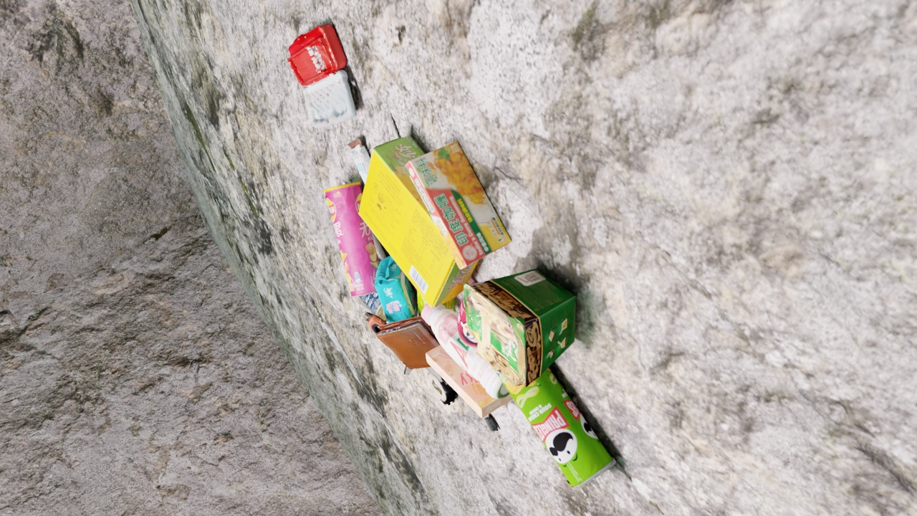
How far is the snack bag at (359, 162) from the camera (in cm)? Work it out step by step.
Edges: (349, 142), (366, 181)
Real span across the line of sight ≈ 7.4 cm
Span in pixels = √((366 − 349)² + (181 − 142)²) = 43 px
Focal length ≈ 660 px
Depth = focal length × real span ÷ span in pixels = 660 × 7.4 ÷ 43 = 113.6 cm
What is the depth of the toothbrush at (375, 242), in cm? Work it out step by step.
Edges: (353, 182), (380, 259)
Real span across the line of sight ≈ 16.1 cm
Span in pixels = √((380 − 353)² + (259 − 182)²) = 82 px
Depth = focal length × real span ÷ span in pixels = 660 × 16.1 ÷ 82 = 129.6 cm
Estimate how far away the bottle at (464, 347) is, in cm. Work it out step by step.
Edges: (434, 307), (497, 398)
Real span across the line of sight ≈ 17.8 cm
Span in pixels = √((497 − 434)² + (398 − 307)²) = 111 px
Depth = focal length × real span ÷ span in pixels = 660 × 17.8 ÷ 111 = 105.8 cm
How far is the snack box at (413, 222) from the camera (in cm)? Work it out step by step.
Edges: (376, 146), (445, 301)
Real span across the line of sight ≈ 25.3 cm
Span in pixels = √((445 − 376)² + (301 − 146)²) = 170 px
Depth = focal length × real span ÷ span in pixels = 660 × 25.3 ÷ 170 = 98.2 cm
